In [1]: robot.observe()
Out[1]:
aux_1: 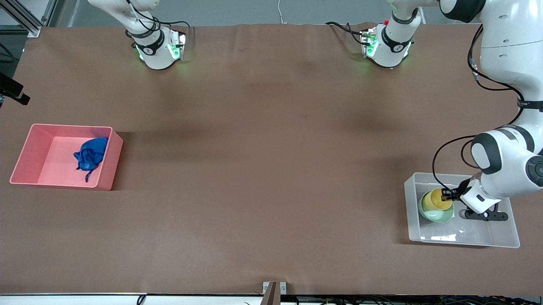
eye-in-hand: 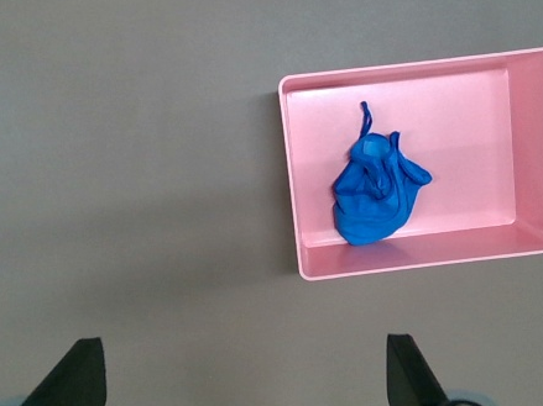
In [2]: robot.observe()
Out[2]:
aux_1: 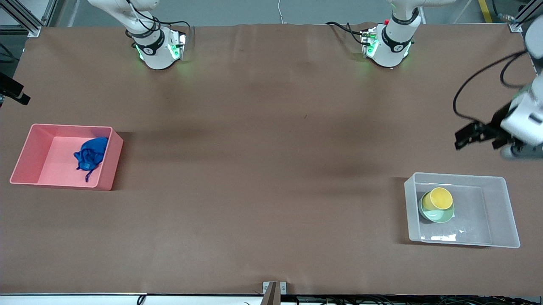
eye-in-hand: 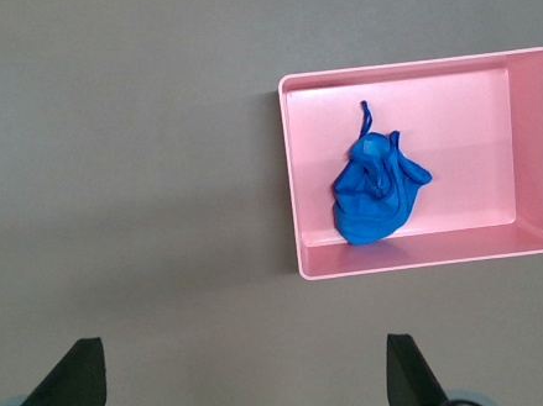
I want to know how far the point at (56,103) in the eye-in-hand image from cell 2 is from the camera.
0.632 m

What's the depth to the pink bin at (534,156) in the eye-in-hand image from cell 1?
0.590 m

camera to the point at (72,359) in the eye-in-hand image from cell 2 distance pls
0.138 m

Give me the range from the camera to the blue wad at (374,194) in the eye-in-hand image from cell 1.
0.611 m

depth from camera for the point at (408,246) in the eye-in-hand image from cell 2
0.626 m

